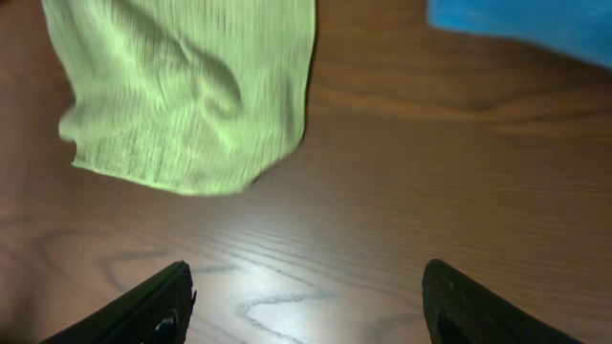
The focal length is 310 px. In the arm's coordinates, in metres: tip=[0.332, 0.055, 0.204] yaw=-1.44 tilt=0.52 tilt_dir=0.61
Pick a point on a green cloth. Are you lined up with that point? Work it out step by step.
Green cloth: at (185, 67)
Where the gripper would land: (360, 212)
Error right in the picture ~ -0.198 m
Error up in the picture ~ 0.159 m
Picture right, in the arm's axes = (cos(yaw), sin(yaw)) = (cos(-1.44), sin(-1.44)) = (0.130, -0.991)
Picture up, in the arm's axes = (-sin(yaw), cos(yaw)) = (0.991, 0.130)
Move = error right * picture right + error up * picture up = -0.198 * (0.130, -0.991) + 0.159 * (0.991, 0.130) = (0.132, 0.217) m
New position = tip + move = (0.332, 0.055) + (0.132, 0.217) = (0.464, 0.272) m
Distance to move = sqrt(0.132**2 + 0.217**2) = 0.254 m
Lined up (within 0.02 m)? 0.254 >= 0.02, so no
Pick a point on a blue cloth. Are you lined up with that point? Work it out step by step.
Blue cloth: at (566, 25)
Where the gripper would land: (360, 212)
Error right in the picture ~ 0.152 m
Error up in the picture ~ 0.146 m
Picture right, in the arm's axes = (cos(yaw), sin(yaw)) = (cos(-1.44), sin(-1.44)) = (0.130, -0.991)
Picture up, in the arm's axes = (-sin(yaw), cos(yaw)) = (0.991, 0.130)
Move = error right * picture right + error up * picture up = 0.152 * (0.130, -0.991) + 0.146 * (0.991, 0.130) = (0.164, -0.132) m
New position = tip + move = (0.332, 0.055) + (0.164, -0.132) = (0.496, -0.077) m
Distance to move = sqrt(0.164**2 + (-0.132)**2) = 0.211 m
Lined up (within 0.02 m)? 0.211 >= 0.02, so no
